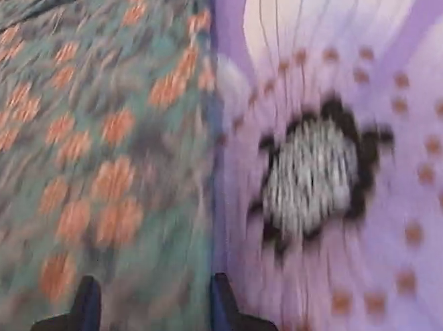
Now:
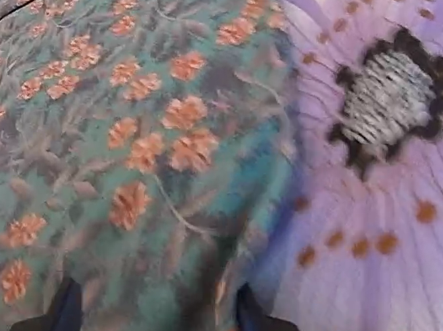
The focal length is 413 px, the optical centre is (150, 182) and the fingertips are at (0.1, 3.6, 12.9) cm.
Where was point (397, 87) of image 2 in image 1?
[321, 162]
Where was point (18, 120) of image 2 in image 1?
out of view
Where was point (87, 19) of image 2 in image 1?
[30, 67]
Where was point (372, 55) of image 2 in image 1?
[299, 123]
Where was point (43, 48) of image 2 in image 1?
out of view
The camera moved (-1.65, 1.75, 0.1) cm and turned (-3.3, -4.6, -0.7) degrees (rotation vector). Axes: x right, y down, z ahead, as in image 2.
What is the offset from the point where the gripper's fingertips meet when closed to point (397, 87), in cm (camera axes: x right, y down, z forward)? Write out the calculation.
In image 1: (321, 162)
Lens distortion: too large to triangulate
Depth by eye: about 11.0 cm
Right of the camera: about 7.7 cm
Down from the camera: about -3.0 cm
Offset = (right, down, depth) - fingertips = (7.7, -3.0, 11.0) - (0.1, 3.6, 12.9) = (7.6, -6.6, -1.9) cm
Between the fingers? no
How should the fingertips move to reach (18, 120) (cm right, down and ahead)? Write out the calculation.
In image 1: out of view, so can't triangulate
Depth by eye: about 23.7 cm
Right of the camera: about -8.0 cm
Down from the camera: about -3.8 cm
Offset = (right, down, depth) - fingertips = (-8.0, -3.8, 23.7) - (0.1, 3.6, 12.9) = (-8.1, -7.4, 10.8) cm
Between the fingers? no
